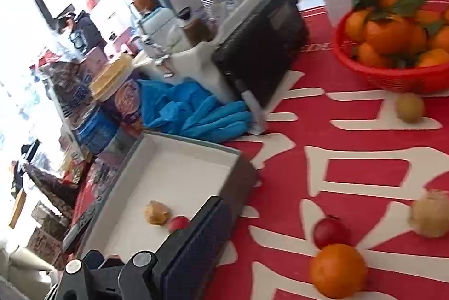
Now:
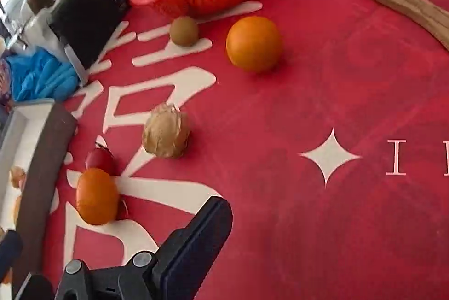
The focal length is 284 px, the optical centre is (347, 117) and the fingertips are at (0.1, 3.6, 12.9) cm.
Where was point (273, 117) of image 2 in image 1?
out of view
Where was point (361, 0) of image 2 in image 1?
out of view
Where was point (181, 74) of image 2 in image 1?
[414, 152]
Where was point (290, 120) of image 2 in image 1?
out of view
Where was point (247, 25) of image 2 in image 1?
out of view
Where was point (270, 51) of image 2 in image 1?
out of view
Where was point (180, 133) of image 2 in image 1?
out of view
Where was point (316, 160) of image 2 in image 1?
out of view
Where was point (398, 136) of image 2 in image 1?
out of view
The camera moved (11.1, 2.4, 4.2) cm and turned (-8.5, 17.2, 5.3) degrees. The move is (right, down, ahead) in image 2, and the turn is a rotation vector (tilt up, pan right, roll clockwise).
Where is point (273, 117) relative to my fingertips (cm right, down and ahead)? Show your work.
In image 1: out of view, so can't triangulate
Depth by eye ≈ 15.4 cm
Right of the camera = (x - centre x) × depth / focal length = (273 - 347) × 15.4 / 284 = -4.0 cm
Down from the camera = (y - centre y) × depth / focal length = (117 - 117) × 15.4 / 284 = 0.0 cm
From the fingertips = (right, down, depth) - fingertips = (-4.0, 0.0, 15.4) - (0.1, 3.6, 12.9) = (-4.1, -3.6, 2.5) cm
Would the fingertips close on that exact spot? no
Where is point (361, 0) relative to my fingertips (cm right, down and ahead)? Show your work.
In image 1: out of view, so can't triangulate
Depth by eye ≈ 20.1 cm
Right of the camera ≈ 1.0 cm
Down from the camera ≈ -8.8 cm
From the fingertips = (right, down, depth) - fingertips = (1.0, -8.8, 20.1) - (0.1, 3.6, 12.9) = (0.9, -12.4, 7.2) cm
Would the fingertips close on that exact spot? no
